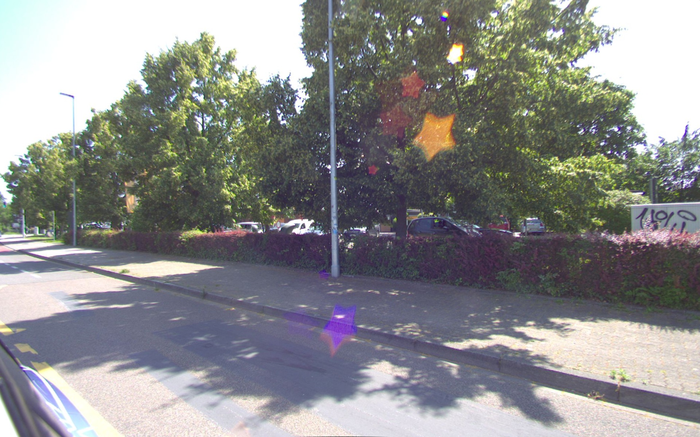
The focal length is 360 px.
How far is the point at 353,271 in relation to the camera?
9023mm

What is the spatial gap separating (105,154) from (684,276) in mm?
31748

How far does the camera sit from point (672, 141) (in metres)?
25.5

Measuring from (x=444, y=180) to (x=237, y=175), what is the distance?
1354 centimetres

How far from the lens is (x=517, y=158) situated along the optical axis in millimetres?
7817

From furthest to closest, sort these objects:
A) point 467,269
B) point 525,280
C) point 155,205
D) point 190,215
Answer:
1. point 155,205
2. point 190,215
3. point 467,269
4. point 525,280

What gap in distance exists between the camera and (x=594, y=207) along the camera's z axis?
8.53m

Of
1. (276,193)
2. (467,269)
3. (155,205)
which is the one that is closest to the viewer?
(467,269)

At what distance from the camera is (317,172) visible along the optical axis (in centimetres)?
981

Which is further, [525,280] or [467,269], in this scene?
[467,269]

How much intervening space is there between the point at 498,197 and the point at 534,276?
1727 mm

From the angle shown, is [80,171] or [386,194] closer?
[386,194]

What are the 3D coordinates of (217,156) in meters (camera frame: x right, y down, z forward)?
(-6.17, -2.86, 17.73)

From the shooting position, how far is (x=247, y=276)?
9.68 meters

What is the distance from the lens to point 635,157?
1724 cm

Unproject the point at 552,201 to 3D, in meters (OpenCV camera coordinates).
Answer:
(4.95, -0.37, 8.68)

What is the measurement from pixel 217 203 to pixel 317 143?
8298 millimetres

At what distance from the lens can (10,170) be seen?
34.7 meters

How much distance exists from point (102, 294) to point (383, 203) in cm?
705

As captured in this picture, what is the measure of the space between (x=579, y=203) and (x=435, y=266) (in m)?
3.78

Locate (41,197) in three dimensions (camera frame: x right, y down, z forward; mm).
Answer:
(-30506, -1940, 36578)

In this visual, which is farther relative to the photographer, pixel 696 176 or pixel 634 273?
pixel 696 176

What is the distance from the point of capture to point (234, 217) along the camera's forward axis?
17.4 metres
